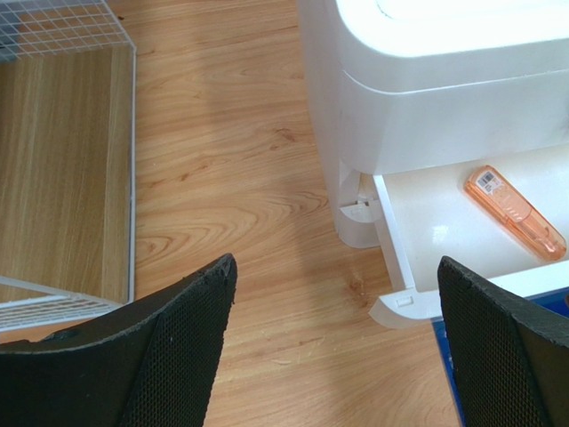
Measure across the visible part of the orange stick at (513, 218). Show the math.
Real span: about 2.5 cm
Edges: (504, 228), (530, 203)
Span in pixels = sqrt((530 - 504)^2 + (228 - 203)^2) = 36 px
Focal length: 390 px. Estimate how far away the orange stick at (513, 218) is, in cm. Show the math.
Depth = focal length * real span / span in pixels = 390 * 2.5 / 36 = 27.1 cm
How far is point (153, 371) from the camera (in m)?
0.083
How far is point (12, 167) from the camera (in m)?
0.382
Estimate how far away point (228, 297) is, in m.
0.139
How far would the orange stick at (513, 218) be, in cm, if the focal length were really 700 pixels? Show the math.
Depth = focal length * real span / span in pixels = 700 * 2.5 / 36 = 48.6 cm
